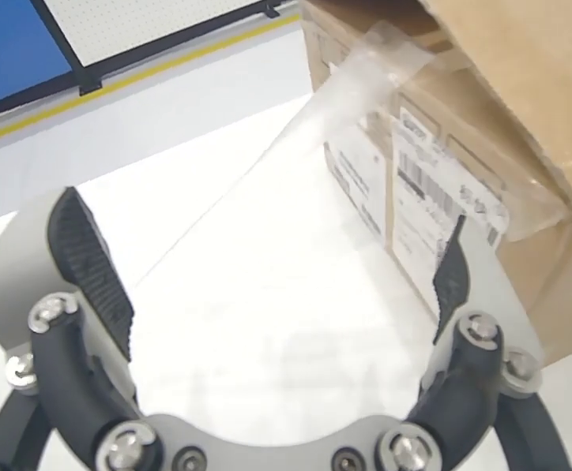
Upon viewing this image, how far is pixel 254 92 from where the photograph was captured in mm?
1730

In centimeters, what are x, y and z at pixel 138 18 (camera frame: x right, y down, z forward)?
(-82.7, -121.9, 196.0)

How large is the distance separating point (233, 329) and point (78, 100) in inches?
88.09

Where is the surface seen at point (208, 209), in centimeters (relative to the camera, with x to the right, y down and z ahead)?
(-7.5, -2.6, 36.8)

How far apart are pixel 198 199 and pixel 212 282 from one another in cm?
10.4

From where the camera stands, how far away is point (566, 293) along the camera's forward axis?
0.150 meters

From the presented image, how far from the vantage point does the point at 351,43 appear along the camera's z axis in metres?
0.201

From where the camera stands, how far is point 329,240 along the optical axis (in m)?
0.318

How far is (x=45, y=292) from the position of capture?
77mm

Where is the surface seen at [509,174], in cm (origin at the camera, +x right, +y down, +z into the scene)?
(7.6, -2.1, 12.8)

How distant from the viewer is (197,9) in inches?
80.85

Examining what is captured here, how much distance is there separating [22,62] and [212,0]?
1.109 m

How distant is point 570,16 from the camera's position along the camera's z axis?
128 millimetres

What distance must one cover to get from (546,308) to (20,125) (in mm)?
2534

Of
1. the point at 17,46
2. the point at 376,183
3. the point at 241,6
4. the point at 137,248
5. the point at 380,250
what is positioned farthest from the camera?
the point at 241,6

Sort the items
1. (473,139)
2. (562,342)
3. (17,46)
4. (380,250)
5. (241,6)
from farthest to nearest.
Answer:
(241,6) > (17,46) > (380,250) > (562,342) > (473,139)

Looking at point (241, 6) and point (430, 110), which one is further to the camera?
point (241, 6)

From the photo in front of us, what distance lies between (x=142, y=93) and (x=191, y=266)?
188.6cm

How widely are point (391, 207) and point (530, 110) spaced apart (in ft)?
0.424

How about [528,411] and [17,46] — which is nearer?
[528,411]

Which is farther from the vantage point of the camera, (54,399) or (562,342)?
(562,342)

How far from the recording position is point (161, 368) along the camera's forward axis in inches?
11.00

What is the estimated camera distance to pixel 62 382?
0.224ft
